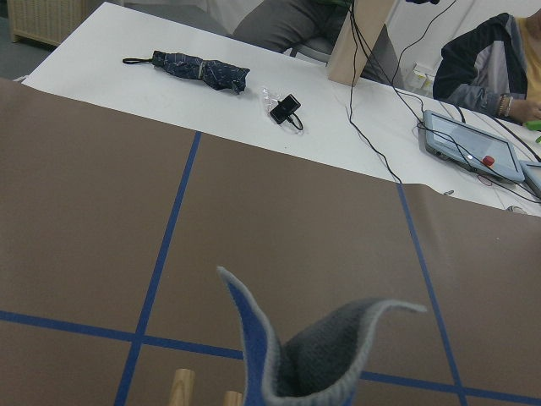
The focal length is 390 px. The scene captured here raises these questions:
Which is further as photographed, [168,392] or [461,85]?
[461,85]

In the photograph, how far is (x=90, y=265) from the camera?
0.475 meters

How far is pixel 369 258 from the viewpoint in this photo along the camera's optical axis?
24.24 inches

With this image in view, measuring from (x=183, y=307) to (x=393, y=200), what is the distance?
450 millimetres

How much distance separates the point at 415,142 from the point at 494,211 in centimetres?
39.9

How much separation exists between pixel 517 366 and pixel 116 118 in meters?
0.730

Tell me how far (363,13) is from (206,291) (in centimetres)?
99.2

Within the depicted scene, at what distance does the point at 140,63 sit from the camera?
1.026 meters

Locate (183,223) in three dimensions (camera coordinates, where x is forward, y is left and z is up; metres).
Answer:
(0.560, 0.124, -0.026)

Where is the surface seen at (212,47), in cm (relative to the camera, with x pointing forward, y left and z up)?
(120.5, 17.9, 48.3)

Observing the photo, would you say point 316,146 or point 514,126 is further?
point 514,126

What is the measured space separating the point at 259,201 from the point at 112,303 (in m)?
0.272

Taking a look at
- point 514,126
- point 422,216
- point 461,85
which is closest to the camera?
point 422,216

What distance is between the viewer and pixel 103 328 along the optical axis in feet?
1.402

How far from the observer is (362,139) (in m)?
1.081

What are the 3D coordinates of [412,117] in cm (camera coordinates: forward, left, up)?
(126.7, -45.4, 28.1)

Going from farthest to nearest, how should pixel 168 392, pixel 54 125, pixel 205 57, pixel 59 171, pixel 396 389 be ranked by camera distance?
pixel 205 57
pixel 54 125
pixel 59 171
pixel 396 389
pixel 168 392

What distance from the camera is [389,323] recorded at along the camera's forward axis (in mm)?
540

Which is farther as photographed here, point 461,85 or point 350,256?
point 461,85

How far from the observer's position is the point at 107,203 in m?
0.545

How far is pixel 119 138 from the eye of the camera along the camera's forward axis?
0.644 meters

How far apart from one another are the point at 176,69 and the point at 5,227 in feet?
2.157

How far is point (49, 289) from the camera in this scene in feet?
1.443
